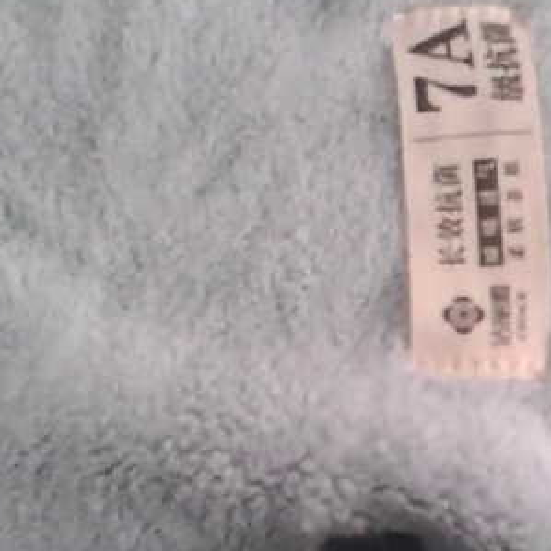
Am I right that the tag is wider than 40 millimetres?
no

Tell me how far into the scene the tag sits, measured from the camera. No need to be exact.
119 millimetres

